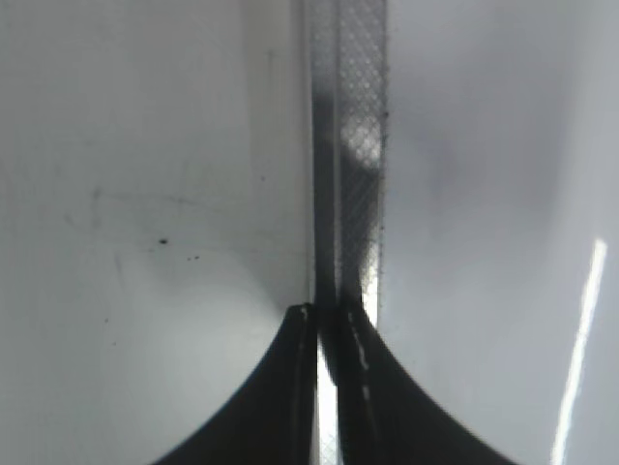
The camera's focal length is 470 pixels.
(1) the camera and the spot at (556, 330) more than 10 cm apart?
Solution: Yes
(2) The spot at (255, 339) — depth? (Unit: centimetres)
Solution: 11.9 cm
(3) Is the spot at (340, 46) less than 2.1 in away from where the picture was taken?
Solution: No
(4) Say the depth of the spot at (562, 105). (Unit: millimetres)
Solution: 104 mm
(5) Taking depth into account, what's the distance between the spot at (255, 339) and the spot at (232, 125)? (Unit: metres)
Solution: 0.053 m
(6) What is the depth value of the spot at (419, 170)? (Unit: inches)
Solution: 4.2 in
